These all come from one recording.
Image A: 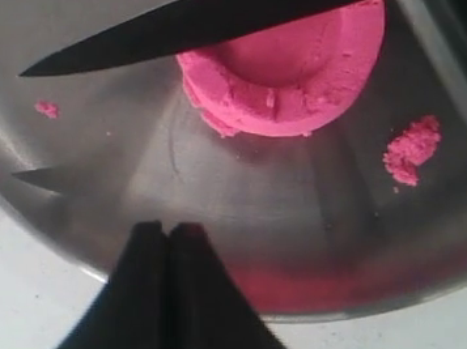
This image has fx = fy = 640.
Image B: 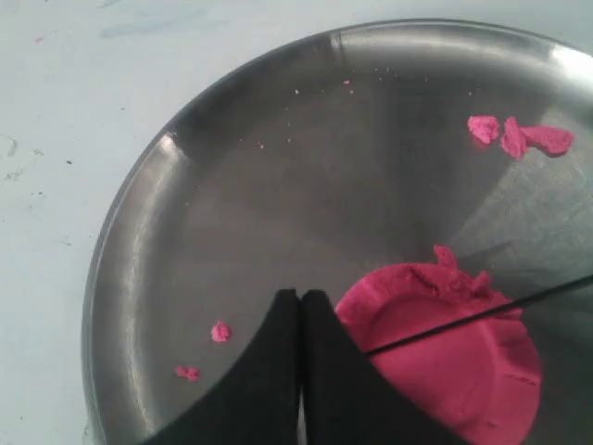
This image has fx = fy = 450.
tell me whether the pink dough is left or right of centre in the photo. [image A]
right
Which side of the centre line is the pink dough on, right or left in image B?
right
